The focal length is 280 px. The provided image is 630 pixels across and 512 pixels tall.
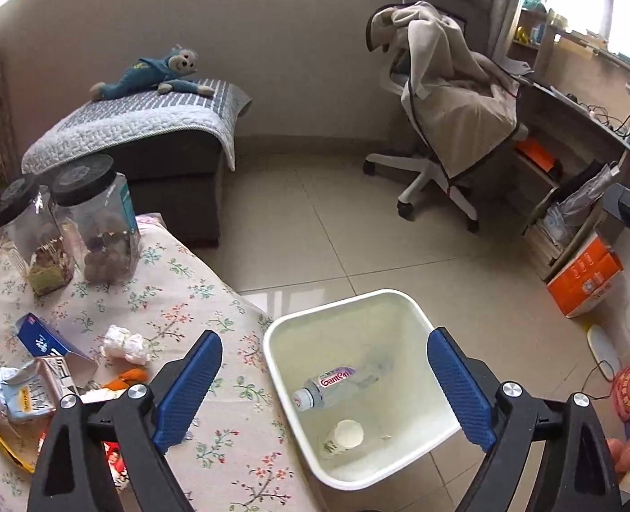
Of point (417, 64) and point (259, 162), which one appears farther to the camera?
point (259, 162)

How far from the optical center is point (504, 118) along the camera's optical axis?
642 mm

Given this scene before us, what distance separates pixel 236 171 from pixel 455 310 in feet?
3.13

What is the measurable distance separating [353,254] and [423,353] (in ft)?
1.60

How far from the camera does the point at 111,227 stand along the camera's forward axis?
280 mm

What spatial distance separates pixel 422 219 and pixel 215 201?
764 mm

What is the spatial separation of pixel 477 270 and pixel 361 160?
77.0 cm

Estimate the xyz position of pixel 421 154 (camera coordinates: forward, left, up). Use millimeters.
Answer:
(1259, -530, 509)

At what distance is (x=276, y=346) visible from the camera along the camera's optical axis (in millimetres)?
331

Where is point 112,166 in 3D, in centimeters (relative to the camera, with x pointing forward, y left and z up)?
(26.2, 24.9, 11.0)

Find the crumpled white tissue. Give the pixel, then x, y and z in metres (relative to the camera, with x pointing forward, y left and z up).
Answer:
[125,345], at (0.241, 0.208, -0.096)

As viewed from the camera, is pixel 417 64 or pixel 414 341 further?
pixel 417 64

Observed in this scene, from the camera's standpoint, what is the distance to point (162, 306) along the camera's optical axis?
31.9 centimetres

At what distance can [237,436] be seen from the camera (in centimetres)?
22.8

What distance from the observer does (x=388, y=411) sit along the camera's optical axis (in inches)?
17.83

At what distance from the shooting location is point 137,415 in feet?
0.18

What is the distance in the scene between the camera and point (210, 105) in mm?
556

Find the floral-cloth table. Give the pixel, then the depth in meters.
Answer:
[182, 290], 0.348 meters

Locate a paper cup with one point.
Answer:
(344, 438)

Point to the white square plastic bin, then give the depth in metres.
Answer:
[414,311], 0.374 metres

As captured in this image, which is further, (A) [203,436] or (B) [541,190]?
(B) [541,190]

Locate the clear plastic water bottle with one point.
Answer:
(337, 383)
